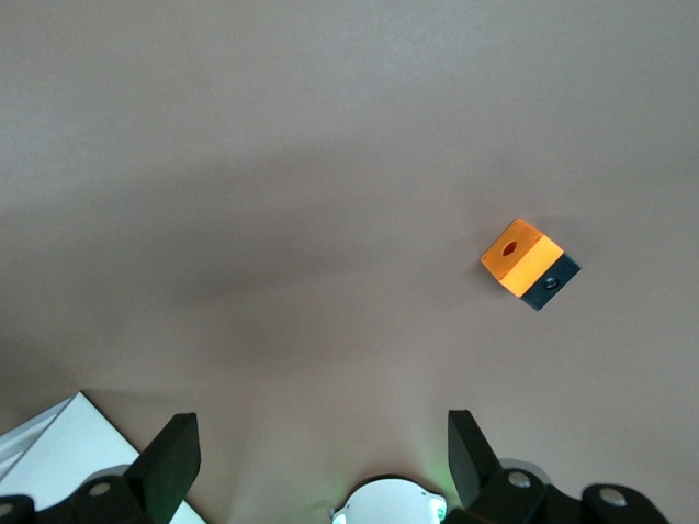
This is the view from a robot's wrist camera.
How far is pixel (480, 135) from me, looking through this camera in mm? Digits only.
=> 487
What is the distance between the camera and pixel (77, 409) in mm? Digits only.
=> 576
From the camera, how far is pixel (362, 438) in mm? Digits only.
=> 646
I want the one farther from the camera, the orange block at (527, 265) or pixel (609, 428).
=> pixel (609, 428)
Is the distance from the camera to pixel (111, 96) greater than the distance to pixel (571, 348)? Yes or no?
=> No.
